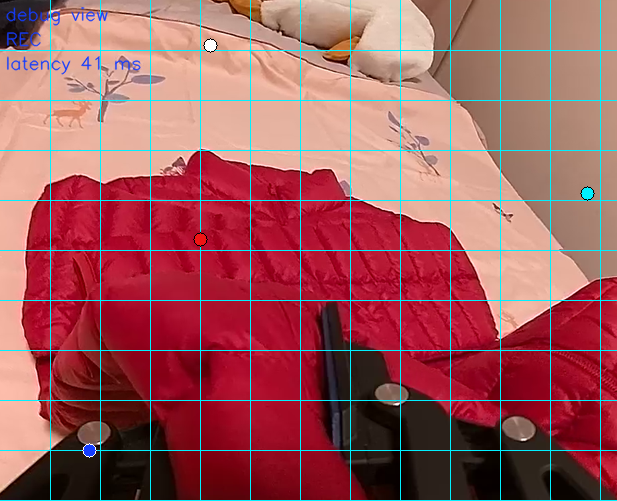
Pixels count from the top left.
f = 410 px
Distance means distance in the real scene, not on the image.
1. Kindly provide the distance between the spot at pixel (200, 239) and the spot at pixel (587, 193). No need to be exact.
120 centimeters
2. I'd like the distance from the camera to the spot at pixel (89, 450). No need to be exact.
6 centimeters
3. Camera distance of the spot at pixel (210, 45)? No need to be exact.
70 centimeters
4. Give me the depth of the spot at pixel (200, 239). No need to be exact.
30 centimeters
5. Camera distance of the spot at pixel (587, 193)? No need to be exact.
105 centimeters
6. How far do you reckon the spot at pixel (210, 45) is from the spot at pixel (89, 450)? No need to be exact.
77 centimeters
